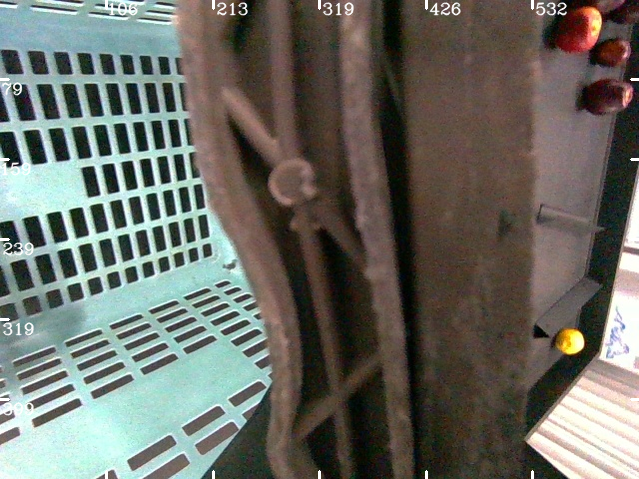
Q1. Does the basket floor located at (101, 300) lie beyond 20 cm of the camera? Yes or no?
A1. yes

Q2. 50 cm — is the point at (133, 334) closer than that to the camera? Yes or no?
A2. yes

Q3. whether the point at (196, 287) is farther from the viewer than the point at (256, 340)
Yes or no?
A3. yes

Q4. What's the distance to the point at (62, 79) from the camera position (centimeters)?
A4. about 24.5 cm

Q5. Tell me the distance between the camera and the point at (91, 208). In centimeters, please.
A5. about 27.3 cm

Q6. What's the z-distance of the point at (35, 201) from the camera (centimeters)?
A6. about 25.1 cm

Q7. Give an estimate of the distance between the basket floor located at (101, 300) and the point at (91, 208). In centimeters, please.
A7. about 6.6 cm

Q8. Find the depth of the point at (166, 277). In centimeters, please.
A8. about 31.6 cm

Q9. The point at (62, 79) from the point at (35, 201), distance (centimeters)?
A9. about 7.8 cm

